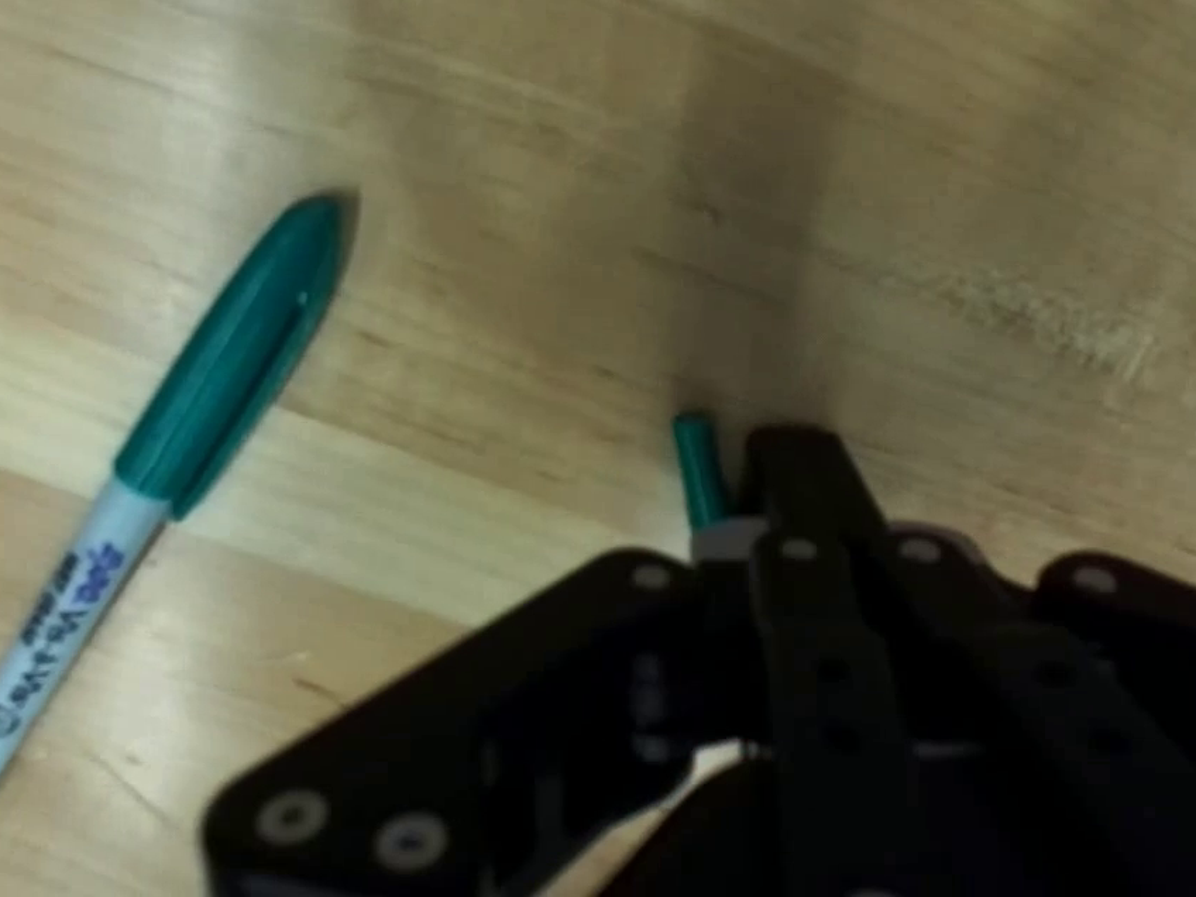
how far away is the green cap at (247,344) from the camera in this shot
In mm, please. 155 millimeters.
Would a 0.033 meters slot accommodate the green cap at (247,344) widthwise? Yes.
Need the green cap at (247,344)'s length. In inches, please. 2 inches.
